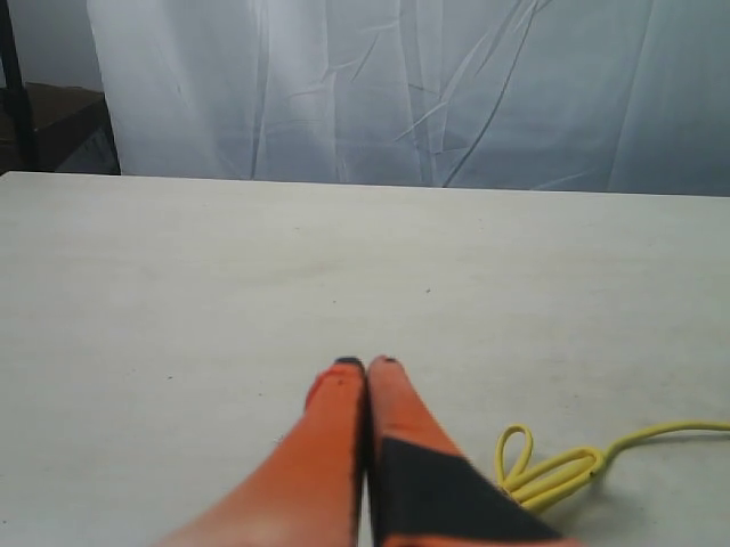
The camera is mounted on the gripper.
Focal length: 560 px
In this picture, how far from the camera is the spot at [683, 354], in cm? The camera is 43.3 cm from the spot at [683, 354].
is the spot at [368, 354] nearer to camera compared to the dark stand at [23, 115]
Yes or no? yes
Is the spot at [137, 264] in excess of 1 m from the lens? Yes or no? no
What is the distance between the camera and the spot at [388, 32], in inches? Approximately 29.4 in.
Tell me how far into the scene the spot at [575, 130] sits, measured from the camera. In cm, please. I'd say 80.2 cm.
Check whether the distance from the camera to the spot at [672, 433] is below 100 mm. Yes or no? no
